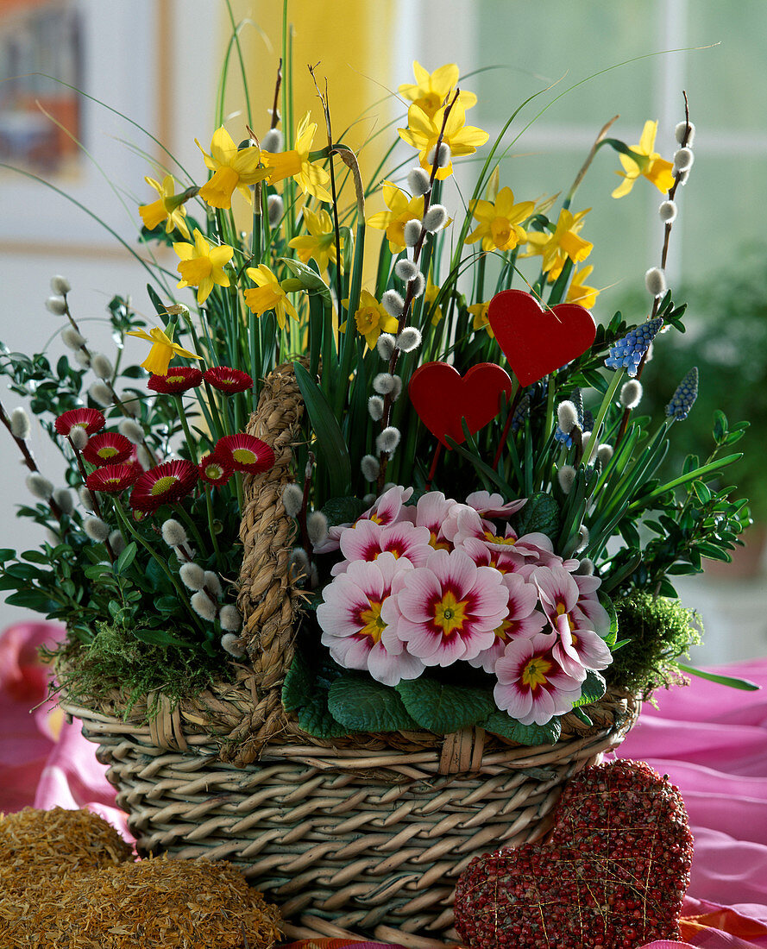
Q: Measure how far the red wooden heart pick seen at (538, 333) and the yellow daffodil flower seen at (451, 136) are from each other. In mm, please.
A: Straight line: 126 mm.
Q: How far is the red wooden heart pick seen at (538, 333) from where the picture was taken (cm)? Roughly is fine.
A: About 81 cm from the camera.
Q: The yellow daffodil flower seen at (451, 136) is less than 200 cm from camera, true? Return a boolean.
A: True
